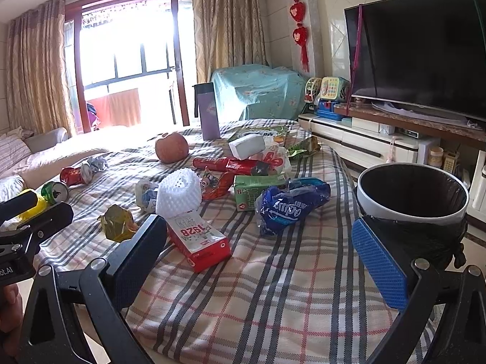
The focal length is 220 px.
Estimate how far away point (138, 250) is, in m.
0.08
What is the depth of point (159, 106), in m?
3.71
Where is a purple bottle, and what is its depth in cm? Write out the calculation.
Location: (203, 91)
Edge pixels: (194, 113), (216, 110)
Apparent size = √((216 - 194)² + (113 - 110)²) = 22 px
Actual size ≈ 7.4 cm
Distance = focal length × actual size / apparent size = 220 × 7.4 / 22 = 74.0 cm
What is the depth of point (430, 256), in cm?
19.6
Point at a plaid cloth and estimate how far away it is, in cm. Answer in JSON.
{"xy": [294, 301], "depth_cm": 17.7}
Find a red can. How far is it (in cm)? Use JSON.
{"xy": [71, 175], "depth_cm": 43.4}
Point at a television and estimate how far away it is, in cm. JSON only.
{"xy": [422, 47], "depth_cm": 92.6}
